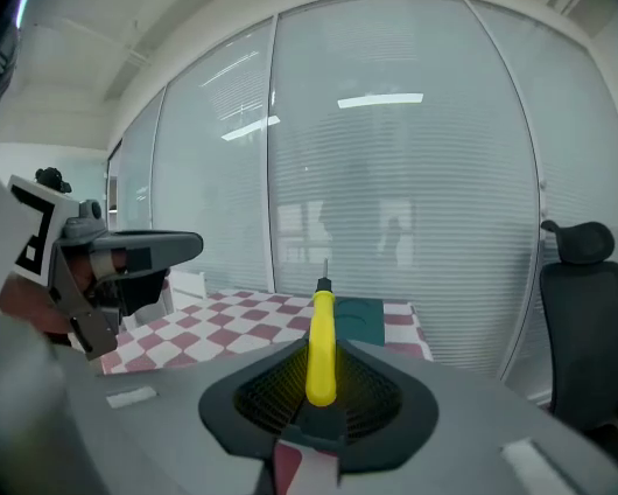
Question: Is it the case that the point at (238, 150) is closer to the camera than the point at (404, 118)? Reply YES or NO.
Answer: NO

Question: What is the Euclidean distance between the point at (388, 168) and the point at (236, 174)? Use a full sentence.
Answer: The point at (236, 174) lies at a distance from the point at (388, 168) of about 25.0 in.

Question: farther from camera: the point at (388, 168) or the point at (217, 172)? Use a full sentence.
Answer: Of the point at (388, 168) and the point at (217, 172), the one sitting further away is the point at (217, 172).

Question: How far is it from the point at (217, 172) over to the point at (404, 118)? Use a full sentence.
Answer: Measured in 3D, the distance from the point at (217, 172) to the point at (404, 118) is 32.6 in.

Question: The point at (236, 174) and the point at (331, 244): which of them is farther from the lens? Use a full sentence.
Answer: Of the point at (236, 174) and the point at (331, 244), the one farther from the camera is the point at (236, 174).

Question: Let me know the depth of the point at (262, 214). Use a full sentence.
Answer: From where the picture was taken, the point at (262, 214) is about 28.1 in away.

